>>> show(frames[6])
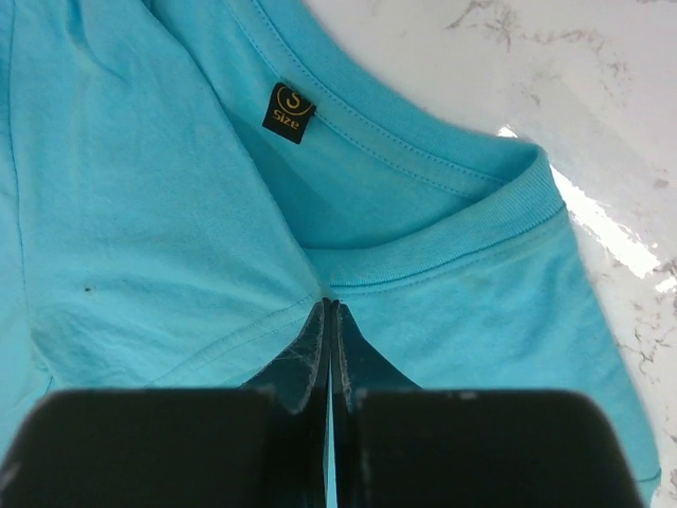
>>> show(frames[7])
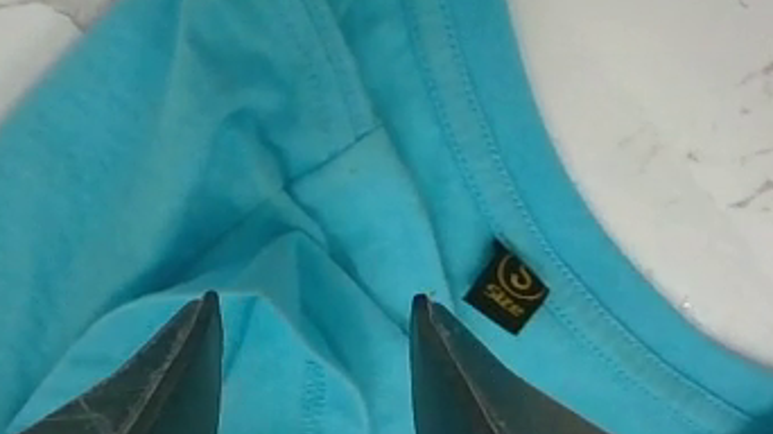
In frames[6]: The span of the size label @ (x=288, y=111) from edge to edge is 1.6 cm.
